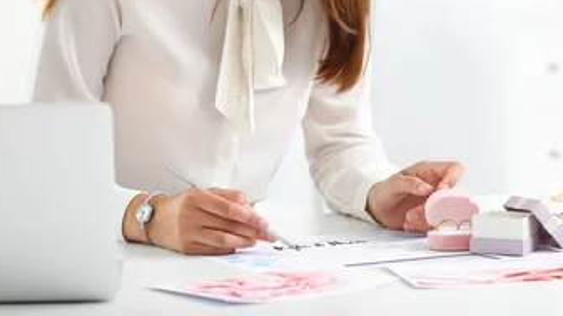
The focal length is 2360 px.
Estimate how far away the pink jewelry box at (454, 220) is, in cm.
266.1
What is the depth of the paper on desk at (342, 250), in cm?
256.3
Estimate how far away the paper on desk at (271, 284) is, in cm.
238.5
